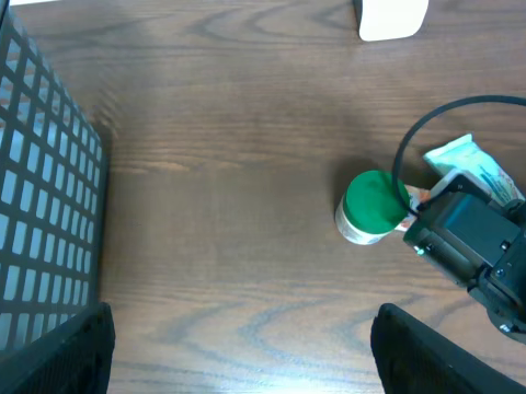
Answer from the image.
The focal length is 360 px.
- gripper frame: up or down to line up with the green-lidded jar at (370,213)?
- Move the gripper down.
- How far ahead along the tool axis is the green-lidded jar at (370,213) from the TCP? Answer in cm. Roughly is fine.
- About 25 centimeters, forward only.
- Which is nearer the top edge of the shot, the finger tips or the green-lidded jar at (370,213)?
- The green-lidded jar at (370,213) is closer to the top edge than the finger tips.
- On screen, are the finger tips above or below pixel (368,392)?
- The finger tips appear above pixel (368,392) in the photo.
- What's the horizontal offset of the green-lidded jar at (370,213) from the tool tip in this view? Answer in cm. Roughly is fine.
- I'd say 13 centimeters right.
